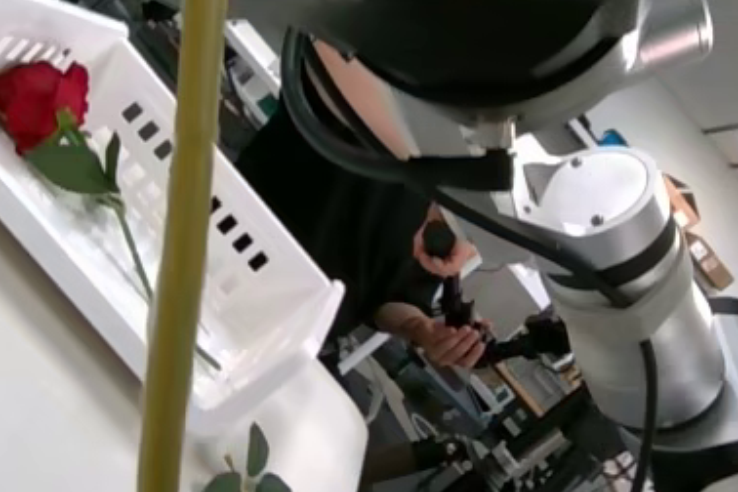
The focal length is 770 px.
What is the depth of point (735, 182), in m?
5.871
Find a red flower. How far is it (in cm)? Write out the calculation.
Location: (30, 104)
Edge pixels: (0, 118), (87, 76)
Size in the image = sqrt((87 - 0)^2 + (118 - 76)^2) = 97 px
True size ≈ 7.9 cm
Depth = focal length * true size / size in the image = 770 * 7.9 / 97 = 62.7 cm
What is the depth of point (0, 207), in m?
0.532
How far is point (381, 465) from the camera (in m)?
1.074
